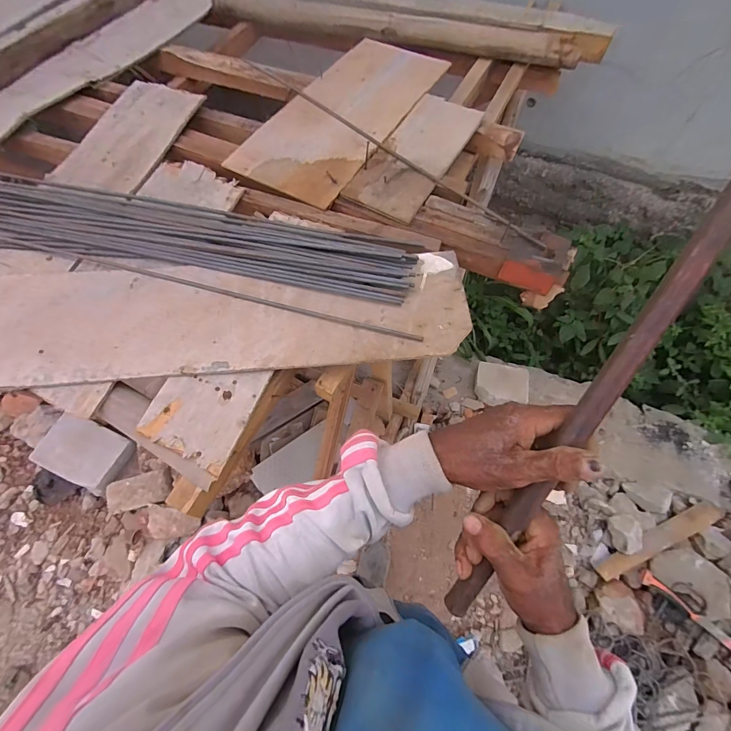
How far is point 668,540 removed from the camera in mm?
1361

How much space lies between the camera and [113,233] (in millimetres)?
683

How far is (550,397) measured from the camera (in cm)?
157.9

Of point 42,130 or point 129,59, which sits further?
point 129,59

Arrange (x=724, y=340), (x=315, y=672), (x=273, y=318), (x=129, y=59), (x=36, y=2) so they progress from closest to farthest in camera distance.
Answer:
(x=315, y=672)
(x=273, y=318)
(x=129, y=59)
(x=36, y=2)
(x=724, y=340)

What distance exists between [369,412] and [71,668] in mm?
988

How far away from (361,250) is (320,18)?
97.0cm

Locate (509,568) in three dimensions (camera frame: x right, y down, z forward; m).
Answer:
(0.118, 0.167, 0.308)

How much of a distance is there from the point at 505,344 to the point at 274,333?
1768mm

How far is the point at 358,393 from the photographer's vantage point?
1.17 metres

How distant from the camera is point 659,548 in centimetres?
133.0

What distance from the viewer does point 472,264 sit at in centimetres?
69.0

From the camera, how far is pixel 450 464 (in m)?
0.30

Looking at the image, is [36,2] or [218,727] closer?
[218,727]

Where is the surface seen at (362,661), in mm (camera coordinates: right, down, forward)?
(-2, 206, 261)

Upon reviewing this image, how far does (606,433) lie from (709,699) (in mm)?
849

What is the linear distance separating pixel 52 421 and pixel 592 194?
2.45 meters

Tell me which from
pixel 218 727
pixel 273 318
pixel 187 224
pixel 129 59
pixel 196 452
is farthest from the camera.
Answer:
pixel 129 59

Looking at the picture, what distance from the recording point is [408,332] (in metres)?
0.59

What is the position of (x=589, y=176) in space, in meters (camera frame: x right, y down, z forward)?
(0.974, -0.825, 1.630)

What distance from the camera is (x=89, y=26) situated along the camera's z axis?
3.372 feet

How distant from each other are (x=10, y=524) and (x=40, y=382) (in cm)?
134.8

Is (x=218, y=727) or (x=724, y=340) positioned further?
(x=724, y=340)
